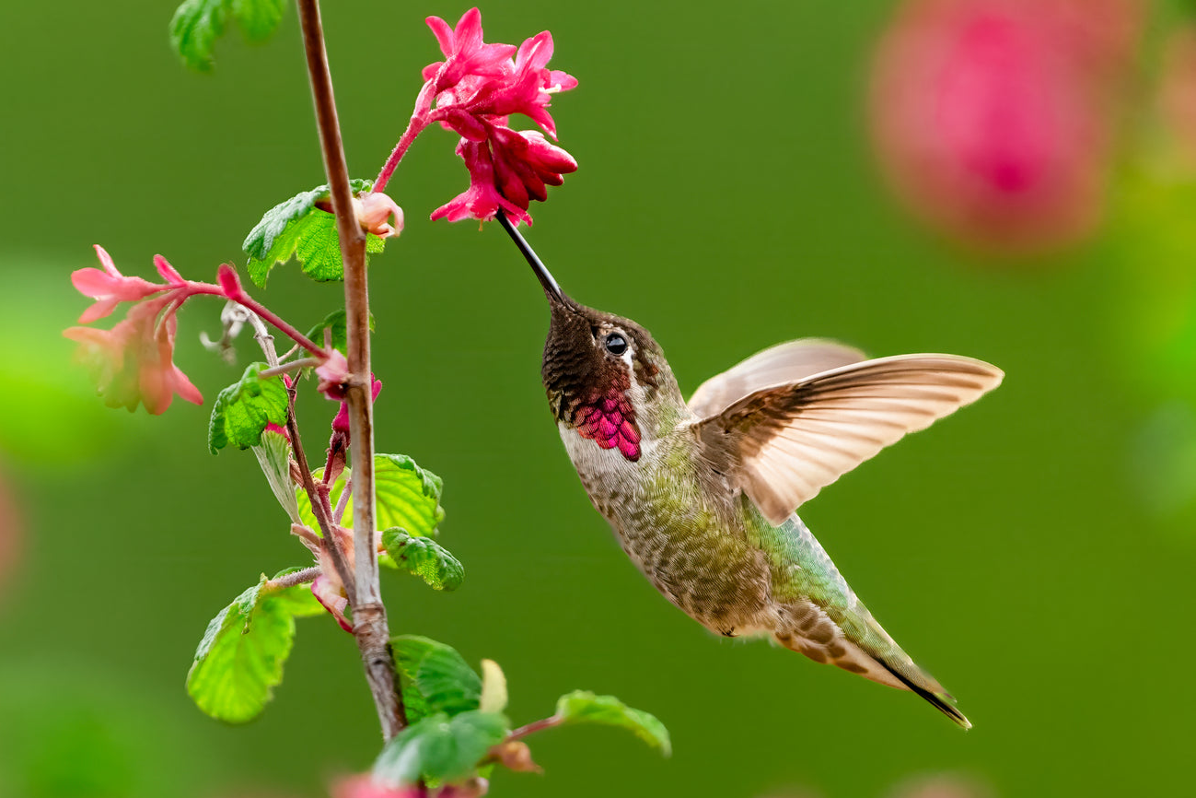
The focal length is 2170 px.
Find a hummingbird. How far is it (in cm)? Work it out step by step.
Pixel: (741, 470)
Edges: (498, 215), (969, 721)
Size in pixels = √((969 − 498)² + (721 − 215)²) = 691 px
Real size ≈ 11.0 cm
Depth = focal length × real size / size in pixels = 2170 × 11.0 / 691 = 34.5 cm
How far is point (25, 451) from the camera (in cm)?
21.7
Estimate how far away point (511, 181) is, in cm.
26.6
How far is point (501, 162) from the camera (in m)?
0.27
